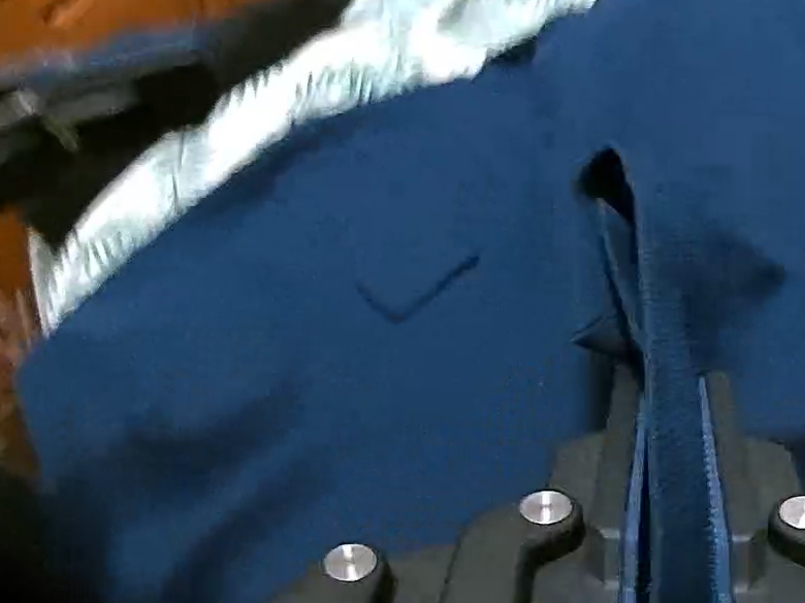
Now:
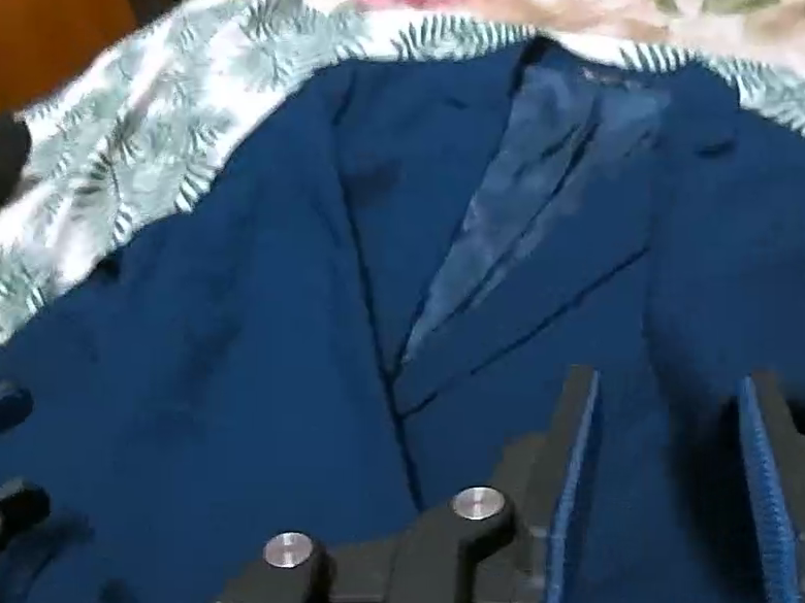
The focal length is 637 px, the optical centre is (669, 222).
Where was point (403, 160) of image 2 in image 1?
out of view
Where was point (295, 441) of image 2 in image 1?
out of view
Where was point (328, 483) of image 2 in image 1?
out of view
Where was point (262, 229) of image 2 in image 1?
[721, 18]
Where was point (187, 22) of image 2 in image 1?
out of view
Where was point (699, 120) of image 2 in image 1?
out of view
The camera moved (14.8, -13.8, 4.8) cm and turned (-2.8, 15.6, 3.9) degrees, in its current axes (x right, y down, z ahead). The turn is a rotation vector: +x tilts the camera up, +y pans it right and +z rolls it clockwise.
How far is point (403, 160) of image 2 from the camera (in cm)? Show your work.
In image 1: out of view, so can't triangulate
Estimated depth ≈ 37.6 cm
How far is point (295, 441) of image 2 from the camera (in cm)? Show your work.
In image 1: out of view, so can't triangulate
Estimated depth ≈ 23.1 cm
